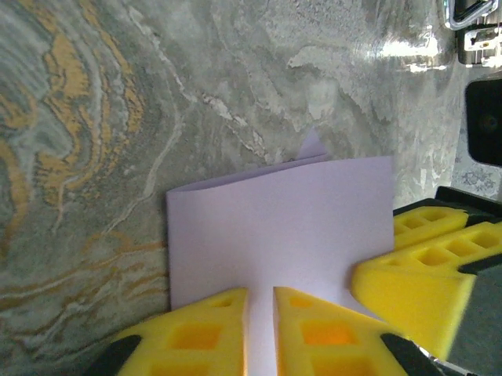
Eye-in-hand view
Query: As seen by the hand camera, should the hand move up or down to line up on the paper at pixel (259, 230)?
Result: The answer is up.
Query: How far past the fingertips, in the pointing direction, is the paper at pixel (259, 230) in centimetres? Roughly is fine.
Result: Something like 1 cm.
